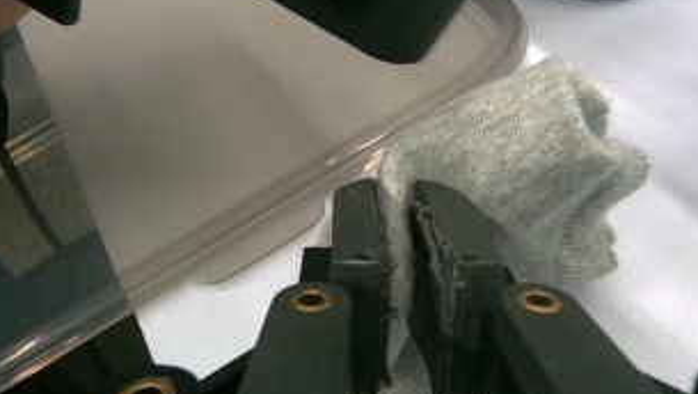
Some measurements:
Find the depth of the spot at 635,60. The distance between the lens and the spot at 635,60 is 15.8 cm.
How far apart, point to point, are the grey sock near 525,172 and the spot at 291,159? The direct distance between the grey sock near 525,172 and the spot at 291,159 works out to 9.1 cm.
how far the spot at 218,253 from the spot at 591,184 Taking depth into account, the spot at 218,253 and the spot at 591,184 are 10.4 cm apart.
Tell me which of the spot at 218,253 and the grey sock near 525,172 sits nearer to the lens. Between the grey sock near 525,172 and the spot at 218,253, the nearer to the camera turns out to be the grey sock near 525,172.
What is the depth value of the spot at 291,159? In camera coordinates, the spot at 291,159 has a depth of 16.0 cm.
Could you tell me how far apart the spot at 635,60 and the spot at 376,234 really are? Measured point to point, the spot at 635,60 and the spot at 376,234 are 12.8 cm apart.
